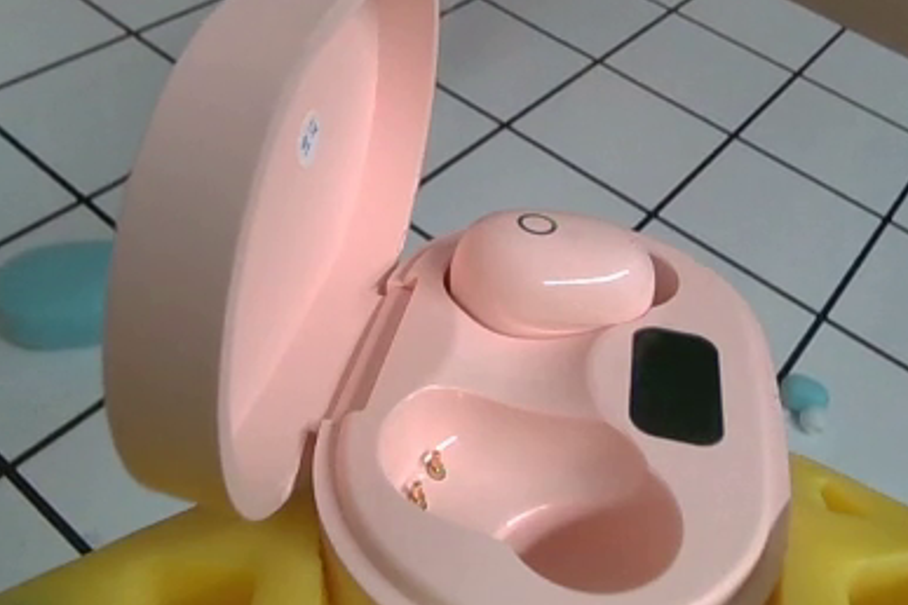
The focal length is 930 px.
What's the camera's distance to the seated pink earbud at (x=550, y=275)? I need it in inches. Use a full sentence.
In camera coordinates, the seated pink earbud at (x=550, y=275) has a depth of 3.5 in.

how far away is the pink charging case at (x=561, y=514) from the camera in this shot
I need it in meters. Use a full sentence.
The pink charging case at (x=561, y=514) has a depth from the camera of 0.077 m.

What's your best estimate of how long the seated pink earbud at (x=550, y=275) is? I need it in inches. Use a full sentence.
In the real world, the longest dimension of the seated pink earbud at (x=550, y=275) is about 0.8 in.

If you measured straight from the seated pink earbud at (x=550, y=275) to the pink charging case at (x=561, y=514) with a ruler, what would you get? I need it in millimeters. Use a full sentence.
The straight-line distance between the seated pink earbud at (x=550, y=275) and the pink charging case at (x=561, y=514) is 23 mm.

